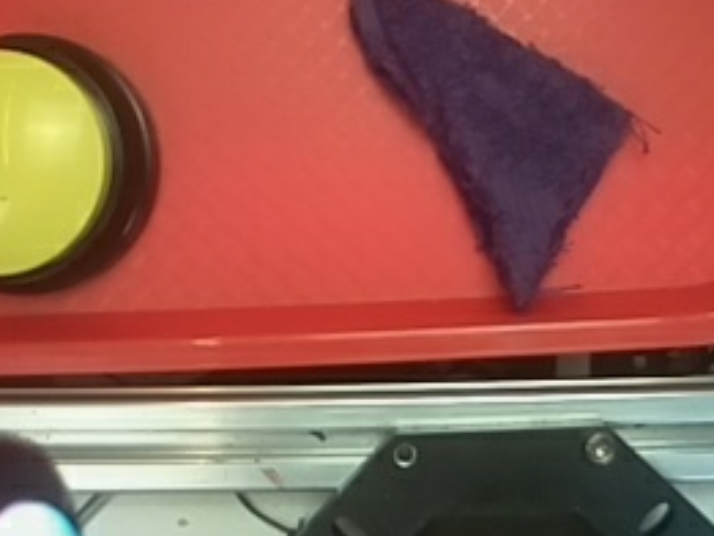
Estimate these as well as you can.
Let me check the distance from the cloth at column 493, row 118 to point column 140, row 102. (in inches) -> 4.7 inches
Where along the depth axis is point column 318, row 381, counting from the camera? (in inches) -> 12.2 inches
